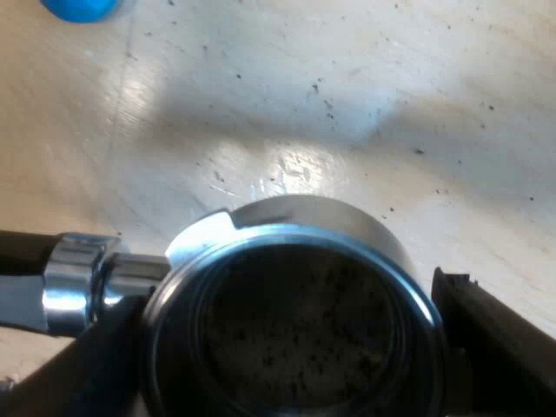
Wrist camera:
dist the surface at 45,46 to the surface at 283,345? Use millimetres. Best guess: 230 millimeters.
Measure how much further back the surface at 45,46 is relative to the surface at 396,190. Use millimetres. Depth difference is 40 millimeters.
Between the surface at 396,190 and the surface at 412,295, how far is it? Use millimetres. I get 147 millimeters.
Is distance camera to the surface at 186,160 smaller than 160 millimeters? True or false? False.
